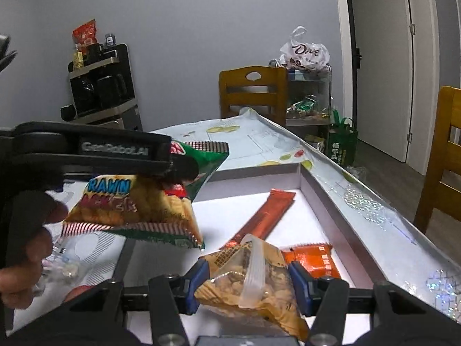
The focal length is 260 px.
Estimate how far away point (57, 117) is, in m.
1.299
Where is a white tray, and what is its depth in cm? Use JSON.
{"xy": [331, 208], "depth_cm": 23.5}
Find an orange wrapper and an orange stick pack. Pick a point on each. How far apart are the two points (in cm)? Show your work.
Orange wrapper: pixel (314, 262), depth: about 18.9 cm
Orange stick pack: pixel (265, 215), depth: about 26.8 cm
Offset across the image: about 4.5 cm
Depth offset = 26.8 - 18.9 = 7.9 cm
Straight-line distance = sqrt(offset across the image^2 + depth offset^2) = sqrt(4.5^2 + 7.9^2) = 9.1 cm
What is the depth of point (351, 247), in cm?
19.5
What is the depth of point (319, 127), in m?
1.518
